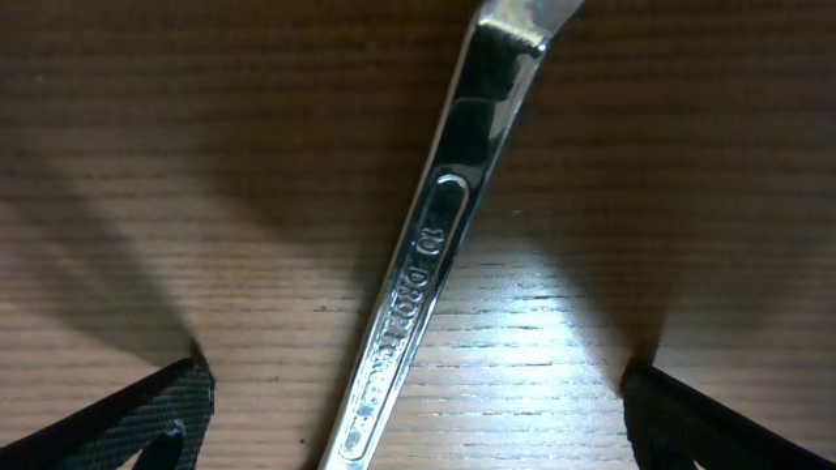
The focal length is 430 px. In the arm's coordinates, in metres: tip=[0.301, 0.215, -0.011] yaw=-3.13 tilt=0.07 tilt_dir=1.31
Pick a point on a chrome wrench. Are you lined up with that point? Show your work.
Chrome wrench: at (515, 25)
Going straight down, the gripper lands at: (417, 378)
Offset right in the image ≈ 0.014 m
Offset up in the image ≈ 0.074 m
Image right, in the arm's axes = (cos(yaw), sin(yaw)) = (cos(-3.13), sin(-3.13)) = (-1.000, -0.012)
Image up, in the arm's axes = (-sin(yaw), cos(yaw)) = (0.012, -1.000)
Move = offset right * image right + offset up * image up = 0.014 * (-1.000, -0.012) + 0.074 * (0.012, -1.000) = (-0.013, -0.074) m
Target = tip + move = (0.301, 0.215) + (-0.013, -0.074) = (0.288, 0.141) m
Length of the move = sqrt((-0.013)^2 + (-0.074)^2) = 0.075 m
Lined up (within 0.02 m)? 0.075 >= 0.02, so no
